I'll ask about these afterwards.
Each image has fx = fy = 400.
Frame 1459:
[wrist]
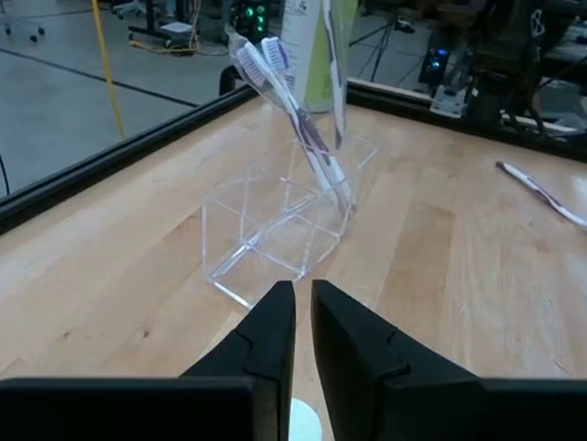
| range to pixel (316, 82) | 0.63 m |
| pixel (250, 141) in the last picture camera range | 0.53 m |
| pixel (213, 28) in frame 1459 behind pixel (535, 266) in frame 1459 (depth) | 4.41 m |
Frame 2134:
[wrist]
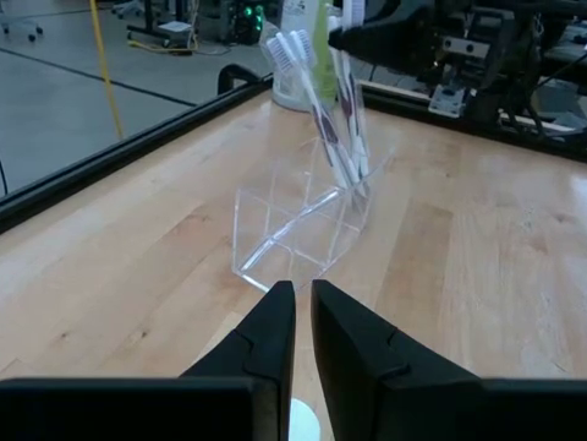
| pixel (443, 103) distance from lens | 0.72 m |
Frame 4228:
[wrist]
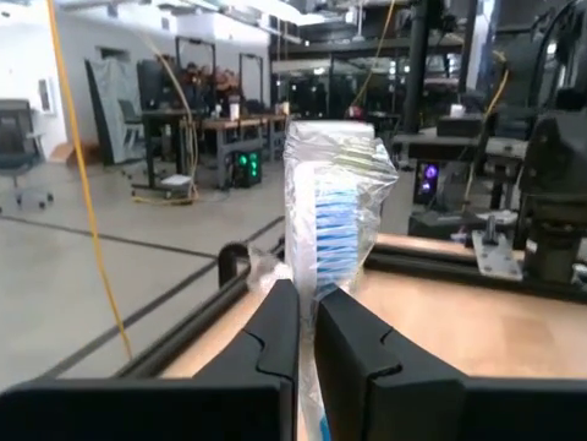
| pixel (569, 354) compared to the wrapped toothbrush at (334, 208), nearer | the wrapped toothbrush at (334, 208) |
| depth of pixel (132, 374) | 0.33 m |
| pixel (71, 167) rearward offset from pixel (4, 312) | 3.59 m |
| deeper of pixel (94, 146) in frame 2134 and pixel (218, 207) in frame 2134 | pixel (94, 146) in frame 2134 |
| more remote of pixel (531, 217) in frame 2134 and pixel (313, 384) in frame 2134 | pixel (531, 217) in frame 2134 |
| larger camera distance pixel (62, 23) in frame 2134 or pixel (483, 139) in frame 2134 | pixel (62, 23) in frame 2134 |
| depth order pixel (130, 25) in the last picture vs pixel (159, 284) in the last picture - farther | pixel (130, 25) in the last picture |
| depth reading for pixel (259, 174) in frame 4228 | 5.01 m |
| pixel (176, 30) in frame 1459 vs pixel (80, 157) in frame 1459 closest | pixel (80, 157) in frame 1459 |
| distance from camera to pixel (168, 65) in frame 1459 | 3.71 m |
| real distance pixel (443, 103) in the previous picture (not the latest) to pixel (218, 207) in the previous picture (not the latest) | 0.51 m |
